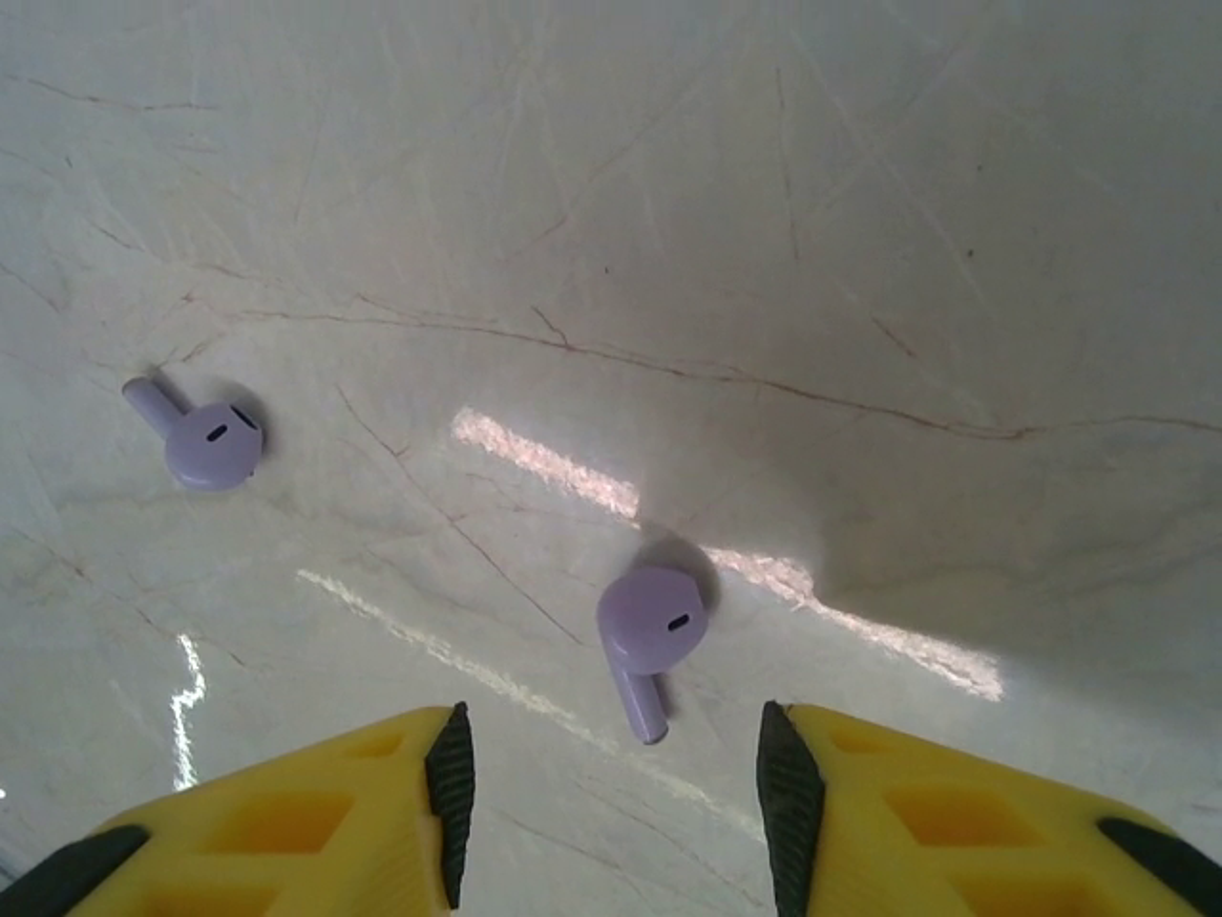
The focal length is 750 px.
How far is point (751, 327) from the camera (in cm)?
9.9
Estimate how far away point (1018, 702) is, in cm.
10.2
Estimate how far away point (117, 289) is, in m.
0.142
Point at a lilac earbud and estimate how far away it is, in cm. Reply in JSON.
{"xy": [652, 612], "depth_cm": 11.1}
